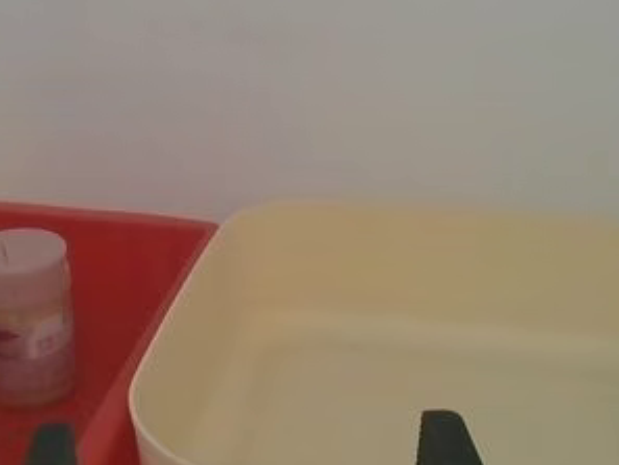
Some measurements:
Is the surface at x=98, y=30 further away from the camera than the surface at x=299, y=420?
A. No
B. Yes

B.

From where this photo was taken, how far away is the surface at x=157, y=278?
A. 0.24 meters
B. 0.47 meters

B.

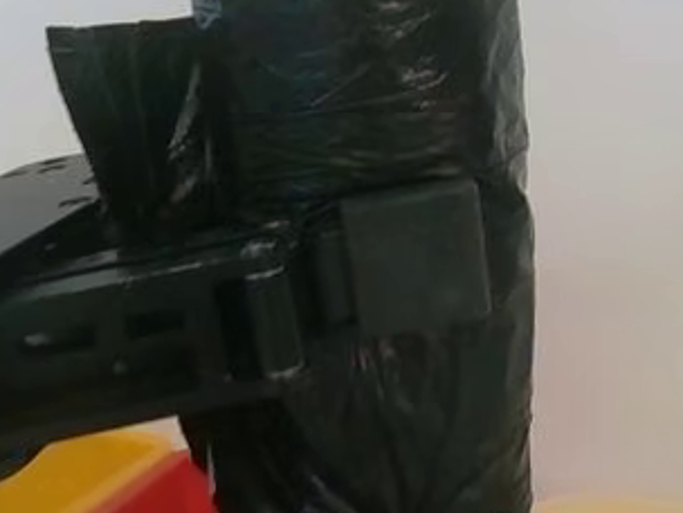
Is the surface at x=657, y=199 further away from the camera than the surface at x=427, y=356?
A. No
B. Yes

B.

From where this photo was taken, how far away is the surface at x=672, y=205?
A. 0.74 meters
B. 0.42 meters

B.

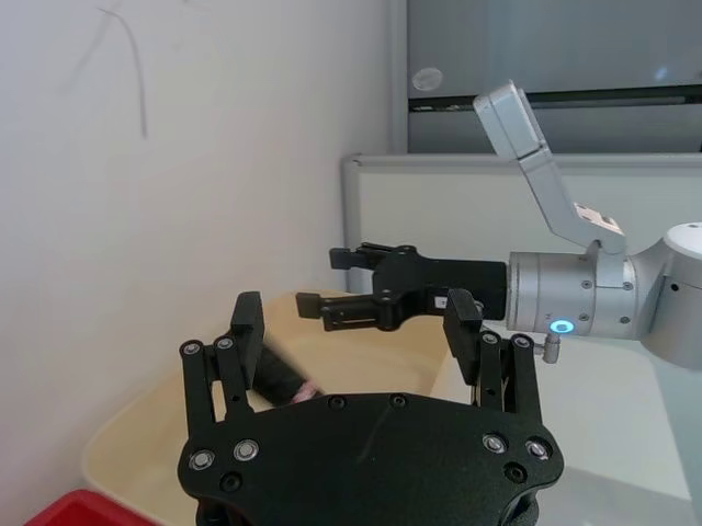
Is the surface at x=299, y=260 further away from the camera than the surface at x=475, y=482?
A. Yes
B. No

A.

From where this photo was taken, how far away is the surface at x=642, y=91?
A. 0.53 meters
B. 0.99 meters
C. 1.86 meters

B.

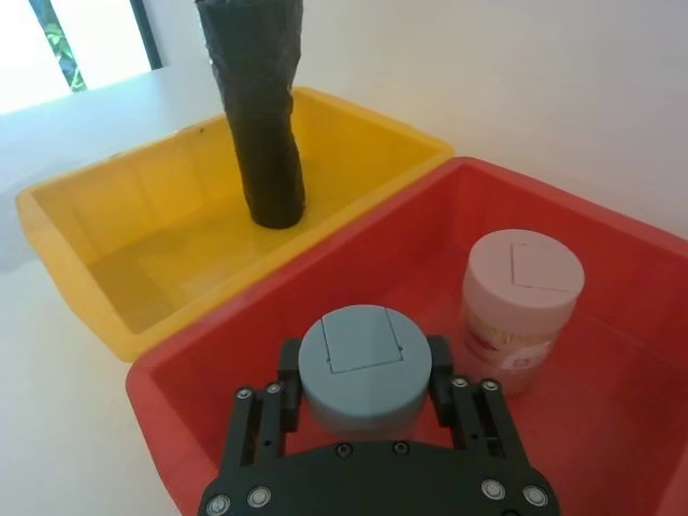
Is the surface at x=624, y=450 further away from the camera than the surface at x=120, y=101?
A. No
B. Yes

A.

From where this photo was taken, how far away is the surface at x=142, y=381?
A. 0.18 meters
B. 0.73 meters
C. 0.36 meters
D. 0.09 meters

A.

